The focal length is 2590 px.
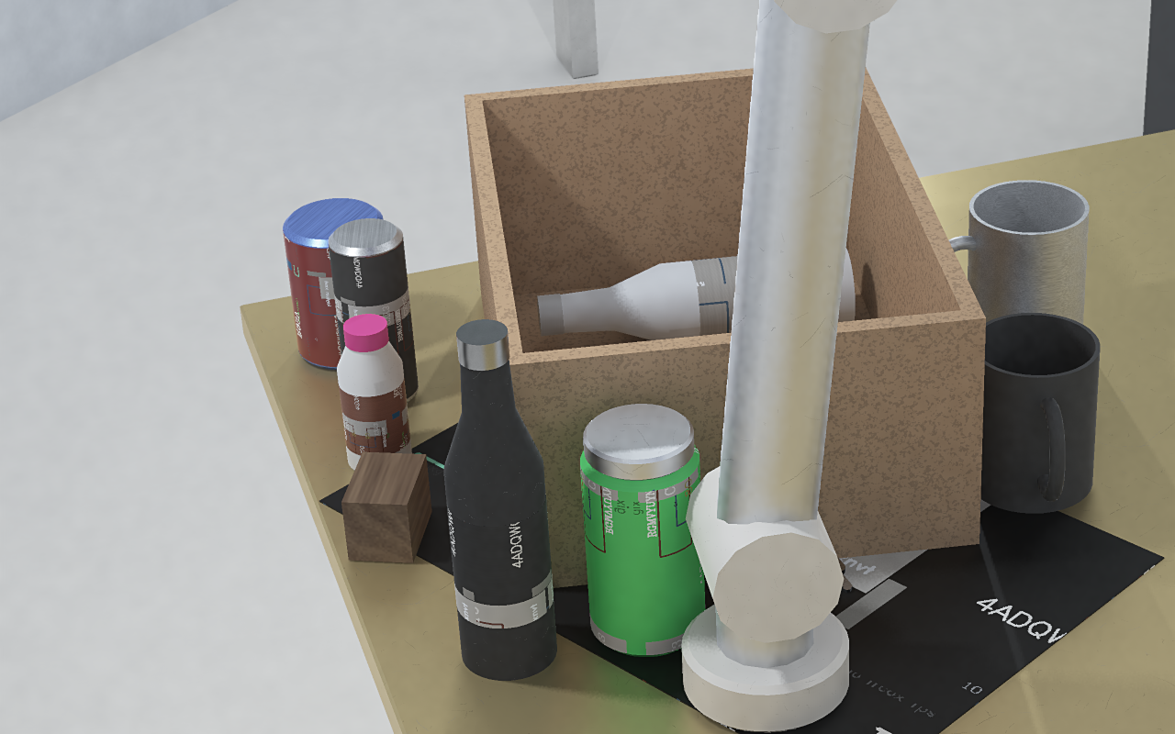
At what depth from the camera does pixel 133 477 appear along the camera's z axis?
345.5 cm

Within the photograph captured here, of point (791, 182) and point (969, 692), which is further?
point (969, 692)

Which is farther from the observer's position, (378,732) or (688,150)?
(378,732)

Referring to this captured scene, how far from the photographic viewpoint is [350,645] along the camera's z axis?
3.108m

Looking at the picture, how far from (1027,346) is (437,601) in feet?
1.422

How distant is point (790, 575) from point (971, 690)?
0.156 meters

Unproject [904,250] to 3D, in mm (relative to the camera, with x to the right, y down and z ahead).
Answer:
(218, -80, 1782)

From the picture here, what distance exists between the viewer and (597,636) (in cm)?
161.4

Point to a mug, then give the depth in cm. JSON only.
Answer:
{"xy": [1038, 412], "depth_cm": 167.6}

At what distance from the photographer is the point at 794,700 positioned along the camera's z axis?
1.521 m

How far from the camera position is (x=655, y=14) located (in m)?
4.701

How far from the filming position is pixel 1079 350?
67.93 inches

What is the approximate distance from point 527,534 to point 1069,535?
0.381 m

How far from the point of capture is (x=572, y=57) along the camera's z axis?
4.451 meters

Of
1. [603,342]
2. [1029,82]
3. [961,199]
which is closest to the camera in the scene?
[603,342]

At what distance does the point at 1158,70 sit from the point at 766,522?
105.31 inches

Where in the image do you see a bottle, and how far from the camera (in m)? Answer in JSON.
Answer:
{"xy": [372, 390], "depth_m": 1.765}

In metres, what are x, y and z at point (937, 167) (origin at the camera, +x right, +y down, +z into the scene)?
(0.556, -0.317, 4.113)

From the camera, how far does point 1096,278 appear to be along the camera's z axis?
1.986m
